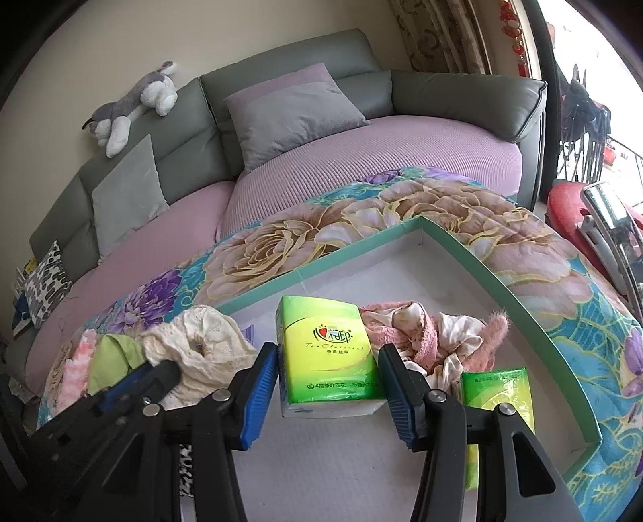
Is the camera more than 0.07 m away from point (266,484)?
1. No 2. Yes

2

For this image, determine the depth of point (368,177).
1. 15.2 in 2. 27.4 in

1

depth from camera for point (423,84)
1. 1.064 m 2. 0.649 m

2

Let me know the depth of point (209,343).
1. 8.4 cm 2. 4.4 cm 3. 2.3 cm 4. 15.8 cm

4

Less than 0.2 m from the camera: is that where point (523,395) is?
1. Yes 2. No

1

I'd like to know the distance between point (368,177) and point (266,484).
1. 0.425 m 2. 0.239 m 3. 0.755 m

1

